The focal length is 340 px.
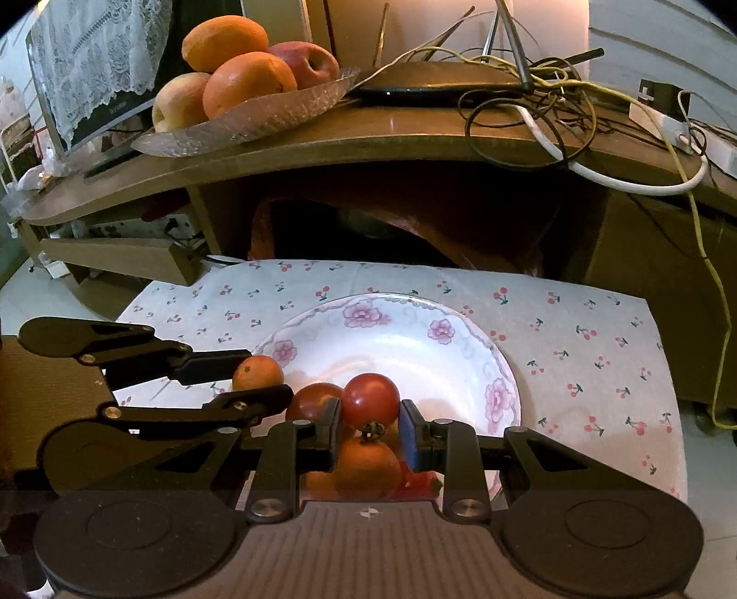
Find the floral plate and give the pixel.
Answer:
(500,369)

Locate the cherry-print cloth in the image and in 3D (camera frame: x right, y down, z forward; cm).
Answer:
[576,323], at (16.5, -0.1, 24.0)

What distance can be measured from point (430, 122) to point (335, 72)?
12.6 cm

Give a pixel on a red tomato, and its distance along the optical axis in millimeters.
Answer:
(371, 400), 134 millimeters

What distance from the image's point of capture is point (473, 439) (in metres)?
0.085

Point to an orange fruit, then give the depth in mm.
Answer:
(366, 466), 123 mm

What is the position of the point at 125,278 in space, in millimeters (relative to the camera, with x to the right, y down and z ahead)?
(-590, -110, 662)

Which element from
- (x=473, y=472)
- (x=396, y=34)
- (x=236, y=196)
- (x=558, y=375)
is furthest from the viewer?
(x=396, y=34)

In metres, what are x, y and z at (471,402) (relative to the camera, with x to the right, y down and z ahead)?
(0.062, 0.048, 0.202)

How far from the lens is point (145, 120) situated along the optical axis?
1.838ft

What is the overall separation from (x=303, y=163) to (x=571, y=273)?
0.893 ft

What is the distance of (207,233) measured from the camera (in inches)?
14.25

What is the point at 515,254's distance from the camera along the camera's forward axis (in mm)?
347

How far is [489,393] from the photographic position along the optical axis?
194 millimetres

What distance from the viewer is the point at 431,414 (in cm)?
20.7

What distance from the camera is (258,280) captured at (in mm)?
339

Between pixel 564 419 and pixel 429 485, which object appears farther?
pixel 564 419

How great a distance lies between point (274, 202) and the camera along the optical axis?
0.371 metres

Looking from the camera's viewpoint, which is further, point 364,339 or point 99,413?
point 364,339

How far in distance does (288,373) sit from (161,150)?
0.801 feet

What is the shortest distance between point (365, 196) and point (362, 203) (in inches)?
0.44
